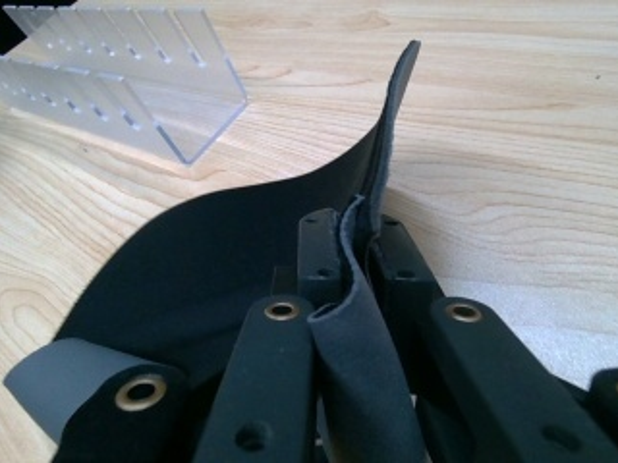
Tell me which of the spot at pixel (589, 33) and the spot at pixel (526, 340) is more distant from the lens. The spot at pixel (589, 33).
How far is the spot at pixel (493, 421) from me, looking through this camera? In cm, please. Approx. 5.1 centimeters.
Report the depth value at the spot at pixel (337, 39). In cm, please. Approx. 30.4 centimeters.
